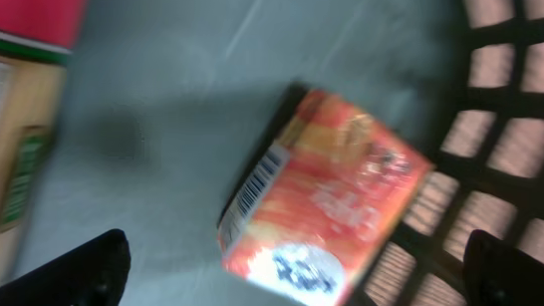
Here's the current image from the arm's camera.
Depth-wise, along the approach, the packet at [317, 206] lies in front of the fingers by 1.9 centimeters.
